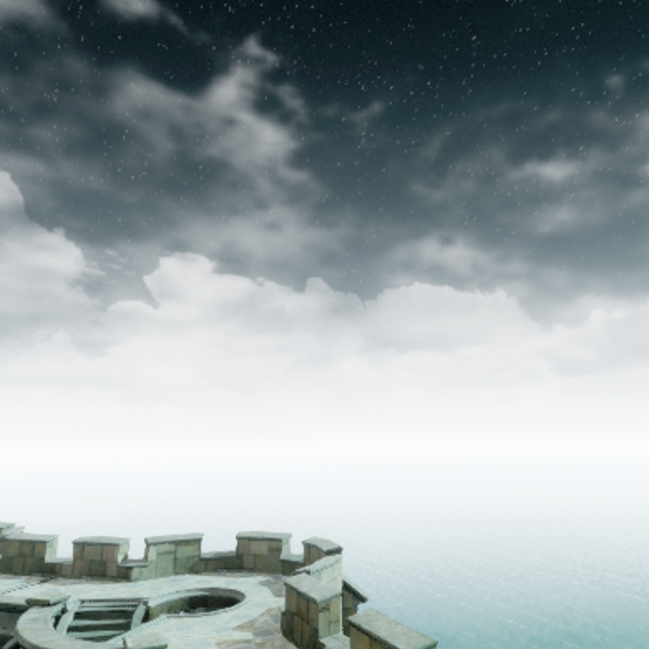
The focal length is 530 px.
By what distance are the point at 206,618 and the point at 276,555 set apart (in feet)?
19.3

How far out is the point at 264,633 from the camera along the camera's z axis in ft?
48.3

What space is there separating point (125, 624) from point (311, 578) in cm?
767

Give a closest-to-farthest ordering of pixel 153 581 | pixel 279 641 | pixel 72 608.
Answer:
pixel 279 641 < pixel 72 608 < pixel 153 581

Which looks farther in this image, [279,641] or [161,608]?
[161,608]

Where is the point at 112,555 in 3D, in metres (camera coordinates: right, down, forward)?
(-8.34, 9.44, 21.56)

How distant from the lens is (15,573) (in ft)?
75.4

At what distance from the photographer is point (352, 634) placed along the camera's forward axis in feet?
36.1

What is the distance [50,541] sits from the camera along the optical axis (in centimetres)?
2297

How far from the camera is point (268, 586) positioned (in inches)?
778

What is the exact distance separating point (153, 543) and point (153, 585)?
1.67 metres

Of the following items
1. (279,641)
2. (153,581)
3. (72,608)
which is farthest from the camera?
(153,581)

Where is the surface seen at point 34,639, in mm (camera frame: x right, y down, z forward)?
(-7667, 8587, 14511)

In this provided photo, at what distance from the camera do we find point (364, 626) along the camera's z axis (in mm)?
10567

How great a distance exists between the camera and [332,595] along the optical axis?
12758mm

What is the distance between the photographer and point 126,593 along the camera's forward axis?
63.9ft

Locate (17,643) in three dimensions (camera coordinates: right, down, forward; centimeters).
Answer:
(-873, 934, 1565)

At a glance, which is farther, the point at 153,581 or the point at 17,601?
the point at 153,581

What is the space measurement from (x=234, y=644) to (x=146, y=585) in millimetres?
8167

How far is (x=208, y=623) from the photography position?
15764mm

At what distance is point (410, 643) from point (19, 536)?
20.6 metres

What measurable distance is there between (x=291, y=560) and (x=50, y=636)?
907 centimetres
